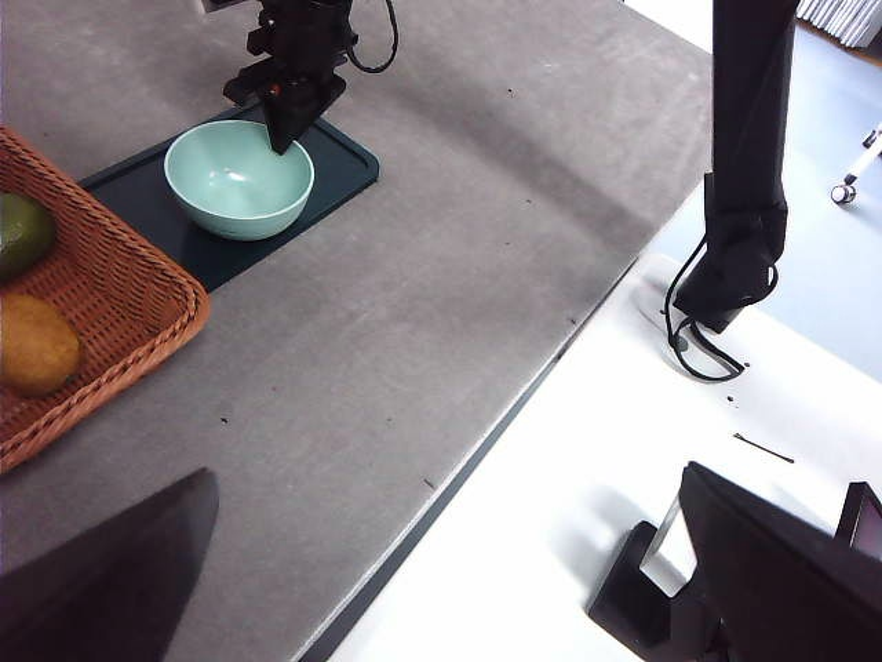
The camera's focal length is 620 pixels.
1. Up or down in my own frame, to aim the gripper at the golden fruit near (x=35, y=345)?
down
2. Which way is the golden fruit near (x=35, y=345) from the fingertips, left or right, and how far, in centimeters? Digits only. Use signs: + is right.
-26.8
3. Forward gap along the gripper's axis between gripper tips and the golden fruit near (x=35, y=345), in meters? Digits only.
0.270
